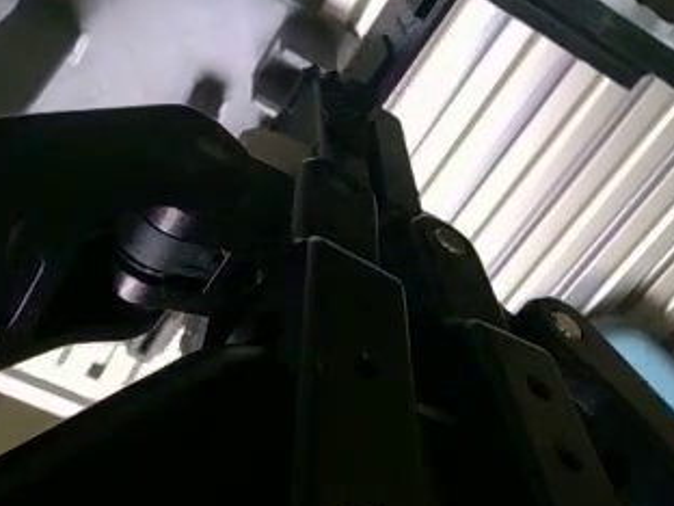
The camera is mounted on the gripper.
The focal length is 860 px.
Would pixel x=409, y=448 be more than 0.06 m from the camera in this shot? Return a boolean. True
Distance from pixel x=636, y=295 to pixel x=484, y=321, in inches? About 15.8 in
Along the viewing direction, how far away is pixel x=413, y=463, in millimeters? About 76 mm
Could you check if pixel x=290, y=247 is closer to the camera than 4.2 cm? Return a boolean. False
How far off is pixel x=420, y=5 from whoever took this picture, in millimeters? About 151 mm
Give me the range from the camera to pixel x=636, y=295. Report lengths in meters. About 0.483 m
